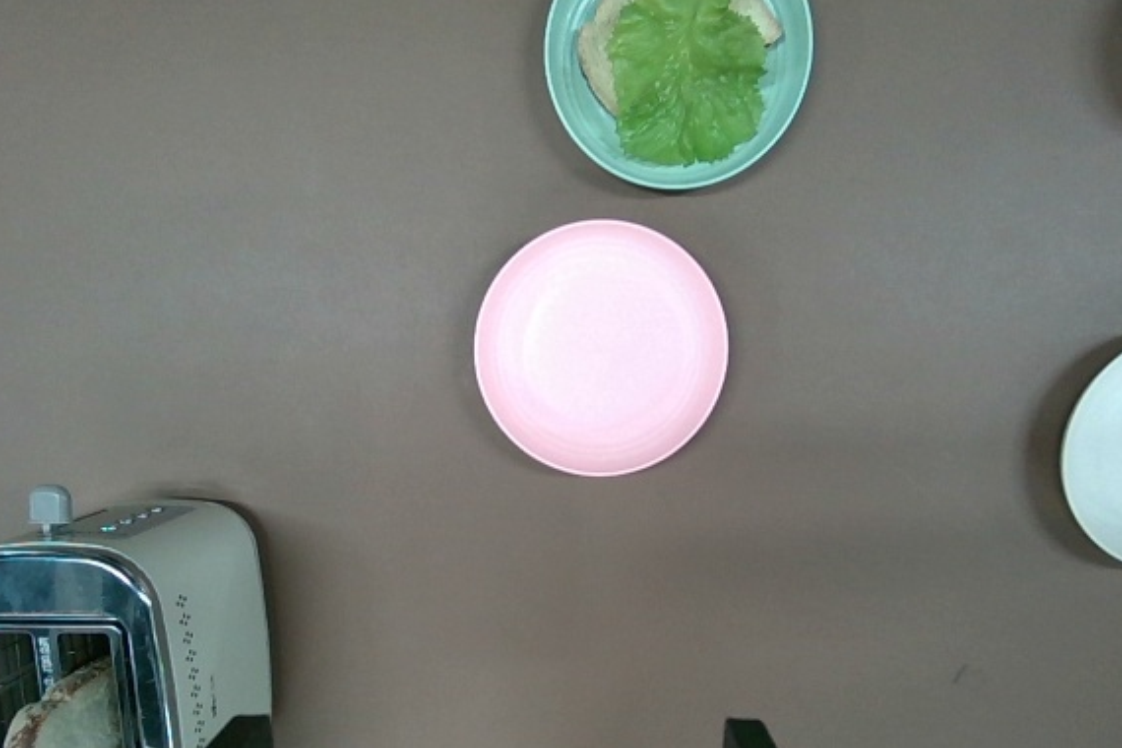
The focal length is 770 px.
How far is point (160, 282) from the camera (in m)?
0.630
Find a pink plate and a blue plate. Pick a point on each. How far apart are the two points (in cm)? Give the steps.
Pink plate: pixel (603, 329), depth ≈ 61.9 cm
Blue plate: pixel (593, 128), depth ≈ 58.9 cm
Gap in the image plane ≈ 15.1 cm
Depth gap = 61.9 − 58.9 = 3.0 cm
Total distance = √(gap in the image plane² + depth gap²) = √(15.1² + 3.0²) = 15.4 cm
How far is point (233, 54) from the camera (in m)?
0.599
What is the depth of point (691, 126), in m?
0.579
